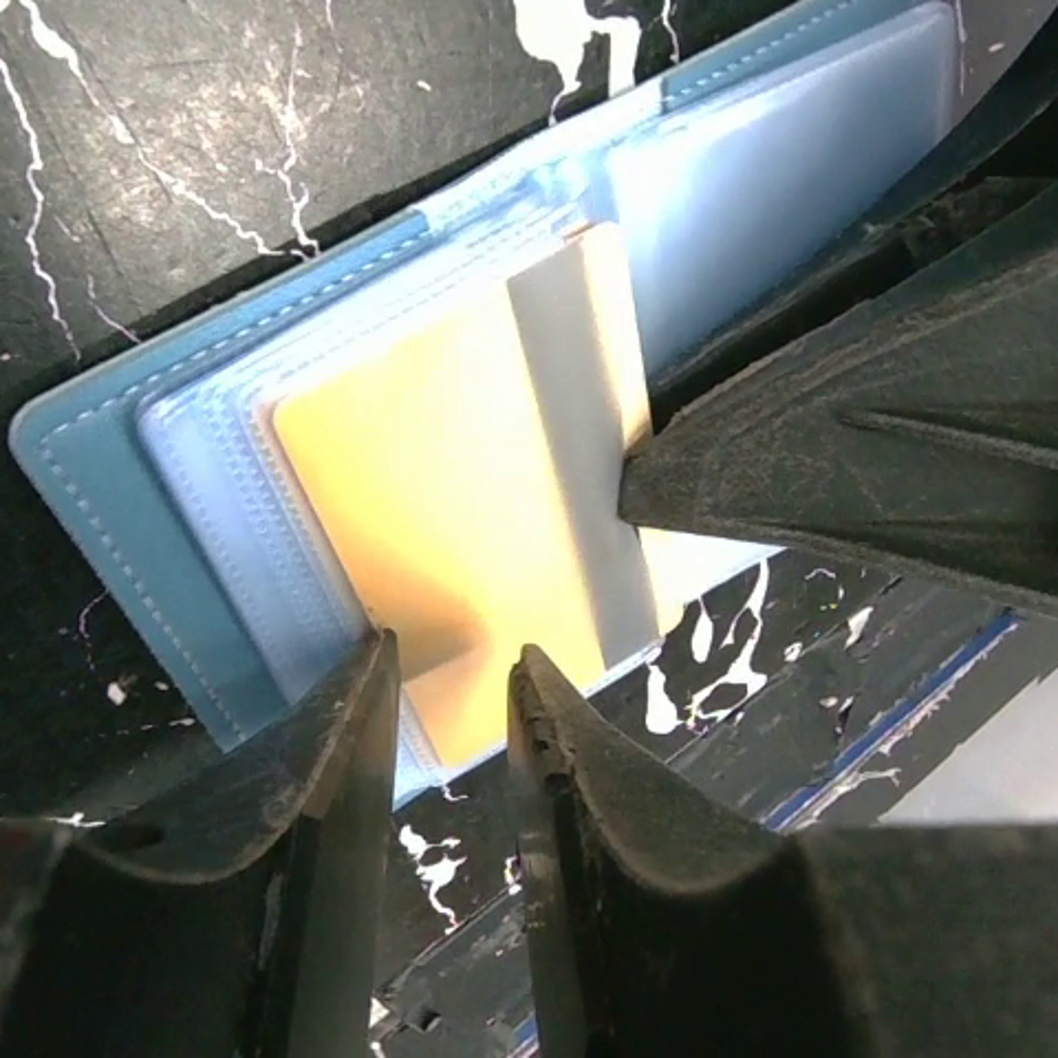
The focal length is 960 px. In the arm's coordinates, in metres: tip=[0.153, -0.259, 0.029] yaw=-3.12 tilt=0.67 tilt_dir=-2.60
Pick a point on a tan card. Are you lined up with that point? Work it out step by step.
Tan card: pixel (426, 508)
Going straight down, the gripper lands at: (433, 640)
Offset right in the picture ≈ 0.000 m
Offset up in the picture ≈ 0.024 m
Picture right, in the arm's axes = (cos(yaw), sin(yaw)) = (cos(-3.12), sin(-3.12)) = (-1.000, -0.022)
Picture up, in the arm's axes = (-sin(yaw), cos(yaw)) = (0.022, -1.000)
Move = offset right · picture right + offset up · picture up = 0.000 · (-1.000, -0.022) + 0.024 · (0.022, -1.000) = (0.001, -0.024) m
Target = tip + move = (0.153, -0.259) + (0.001, -0.024) = (0.154, -0.283) m
Distance to move = √(0.001² + (-0.024)²) = 0.024 m
Lined up (within 0.02 m)? 0.024 ≥ 0.02, so no
